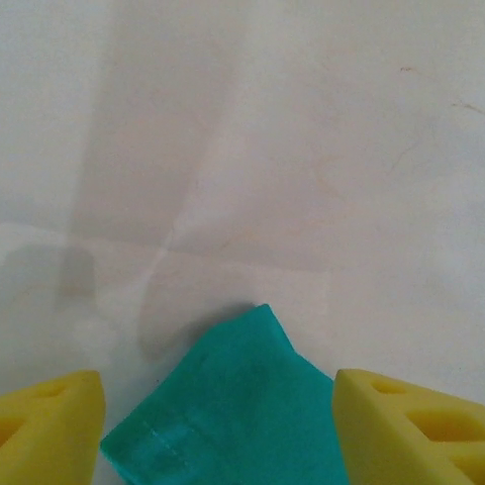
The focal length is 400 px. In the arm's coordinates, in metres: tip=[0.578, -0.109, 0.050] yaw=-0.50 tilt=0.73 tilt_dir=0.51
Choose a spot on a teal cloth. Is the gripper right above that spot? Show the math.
Teal cloth: at (241, 414)
Where the gripper would land: (198, 380)
Offset right in the picture ~ 0.012 m
Offset up in the picture ~ -0.010 m
Picture right, in the arm's axes = (cos(yaw), sin(yaw)) = (cos(-0.50), sin(-0.50)) = (0.878, -0.479)
Picture up, in the arm's axes = (-sin(yaw), cos(yaw)) = (0.479, 0.878)
Move = offset right * picture right + offset up * picture up = 0.012 * (0.878, -0.479) + (-0.010) * (0.479, 0.878) = (0.006, -0.015) m
Target = tip + move = (0.578, -0.109) + (0.006, -0.015) = (0.584, -0.124) m
Length of the move = sqrt(0.006**2 + (-0.015)**2) = 0.016 m
Lined up (within 0.02 m)? 0.016 < 0.02, so yes
